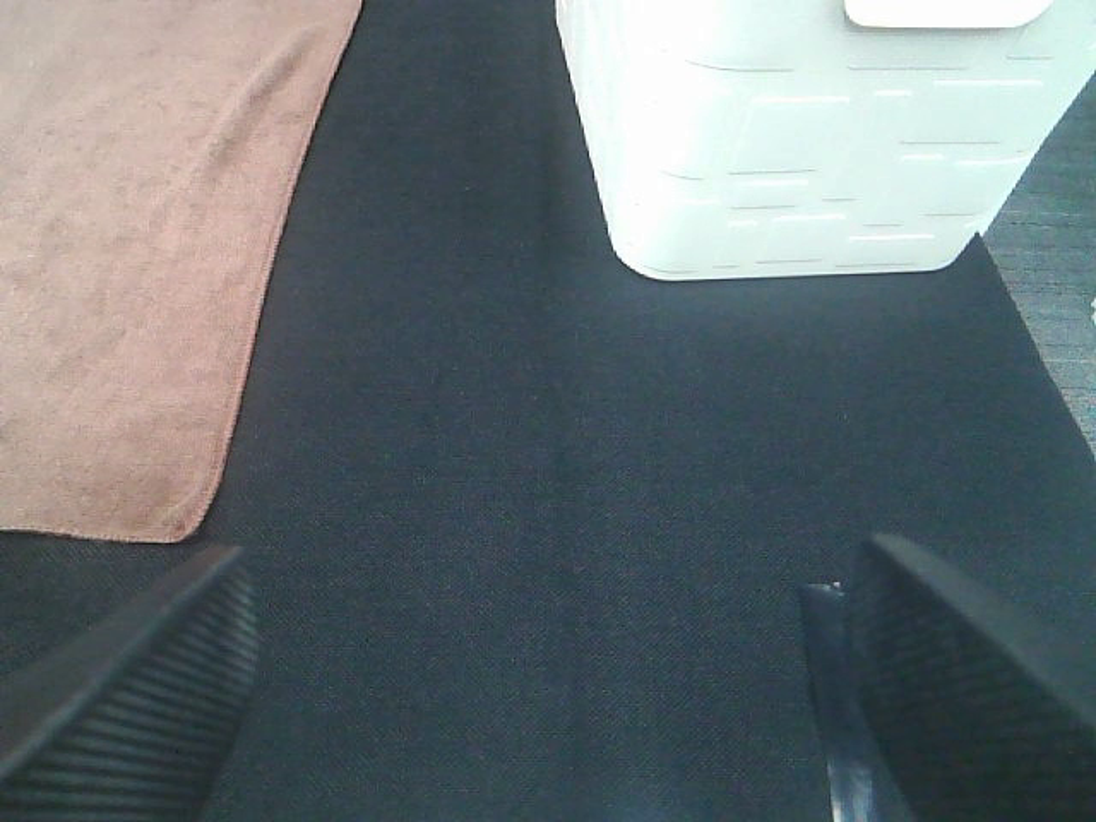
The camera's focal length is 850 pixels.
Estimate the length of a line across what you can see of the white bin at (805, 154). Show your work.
Actual size ≈ 24.3 cm
Edges: (586, 140), (1043, 140)
Size in pixels = 1043 − 586 = 457 px
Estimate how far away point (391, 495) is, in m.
0.391
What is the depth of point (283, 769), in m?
0.322
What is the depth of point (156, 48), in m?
0.596
